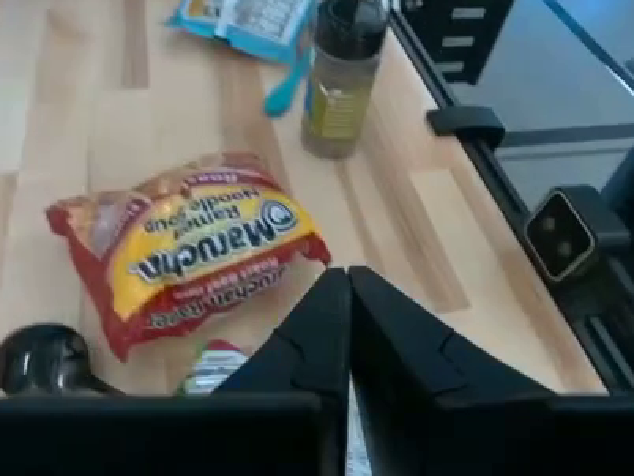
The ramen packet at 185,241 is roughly twelve centimetres across.
